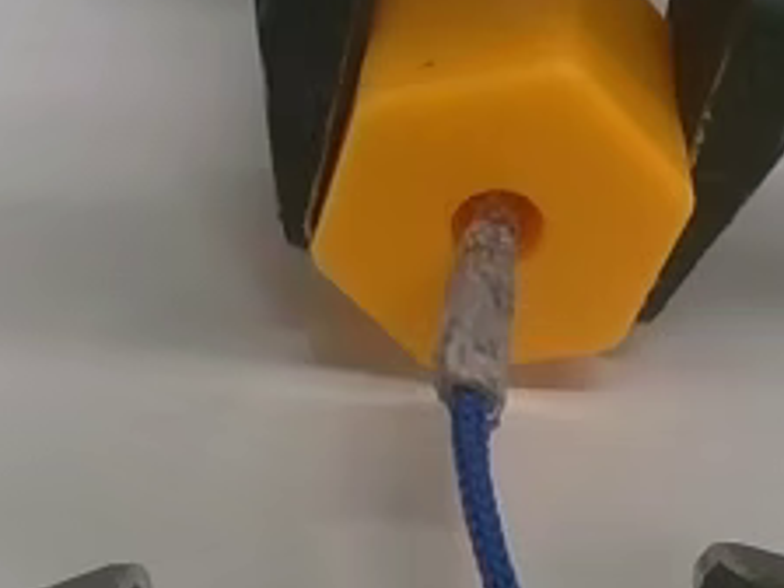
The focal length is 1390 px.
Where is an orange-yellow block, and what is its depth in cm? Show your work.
Position in the image: (519, 54)
Edges: (357, 99), (692, 188)
Apparent size = sqrt((692 - 357)^2 + (188 - 99)^2) = 347 px
Physical size: about 2.6 cm
Distance = focal length * physical size / apparent size = 1390 * 2.6 / 347 = 10.4 cm
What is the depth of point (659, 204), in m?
0.106
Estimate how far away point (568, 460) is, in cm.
11.6
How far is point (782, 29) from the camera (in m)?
0.104
